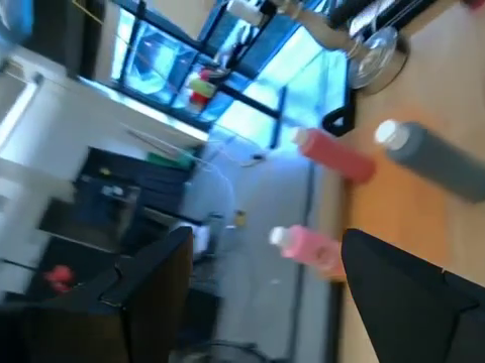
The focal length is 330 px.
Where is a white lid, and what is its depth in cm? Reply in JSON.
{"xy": [391, 134], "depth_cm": 34.3}
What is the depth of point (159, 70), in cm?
440.7
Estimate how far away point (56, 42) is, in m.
3.92
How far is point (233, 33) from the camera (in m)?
2.66
